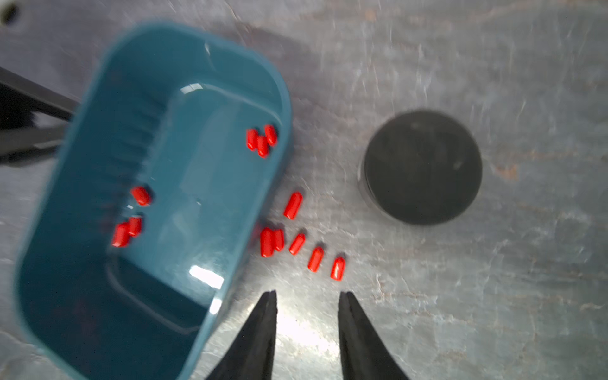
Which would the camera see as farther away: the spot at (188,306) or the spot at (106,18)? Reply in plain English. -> The spot at (106,18) is further.
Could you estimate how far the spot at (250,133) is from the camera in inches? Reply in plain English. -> Approximately 8.1 in.
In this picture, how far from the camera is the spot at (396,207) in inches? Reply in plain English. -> Its depth is about 5.2 in.
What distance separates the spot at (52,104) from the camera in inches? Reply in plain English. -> That's 6.6 in.
